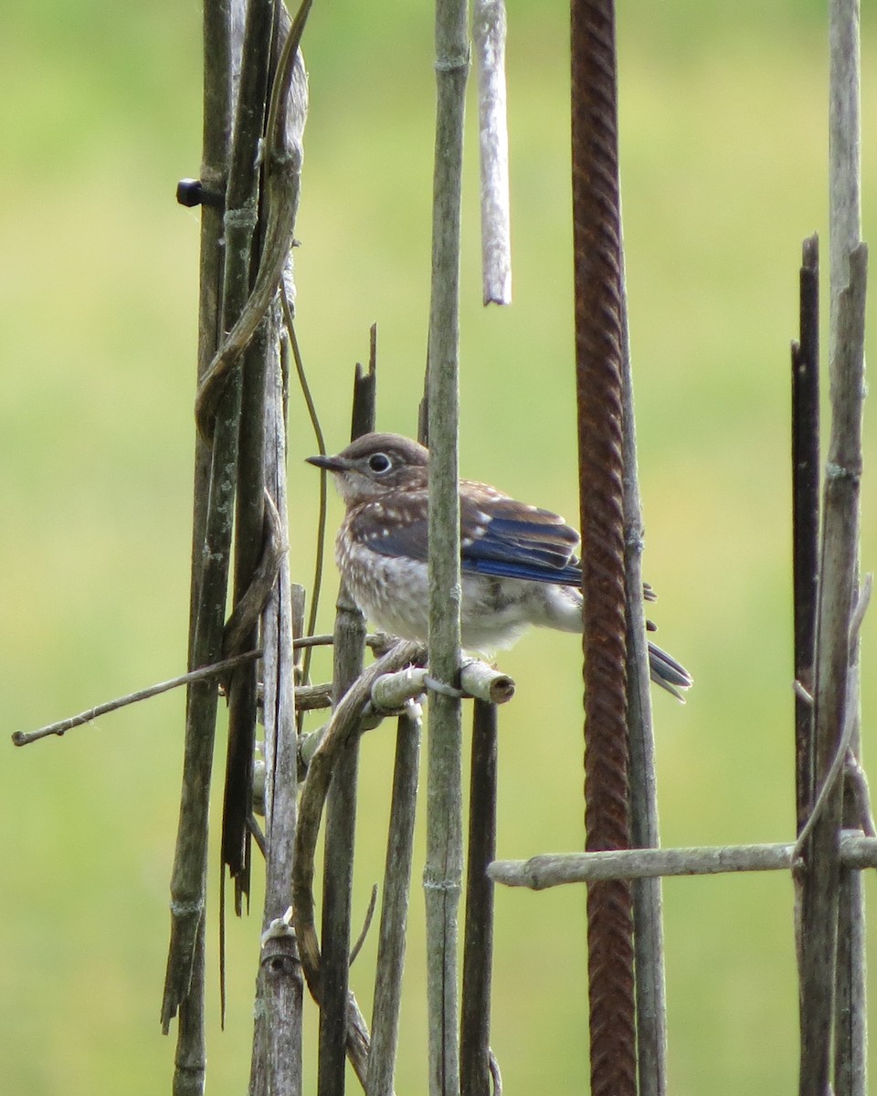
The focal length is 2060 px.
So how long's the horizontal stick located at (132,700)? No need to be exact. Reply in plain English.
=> It measures roughly 86 mm.
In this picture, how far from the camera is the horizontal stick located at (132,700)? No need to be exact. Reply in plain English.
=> Roughly 668 mm from the viewpoint.
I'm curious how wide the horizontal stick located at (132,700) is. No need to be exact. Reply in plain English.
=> Maybe 3 mm.
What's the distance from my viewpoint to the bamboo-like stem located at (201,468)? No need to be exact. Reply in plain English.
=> Maybe 676 mm.
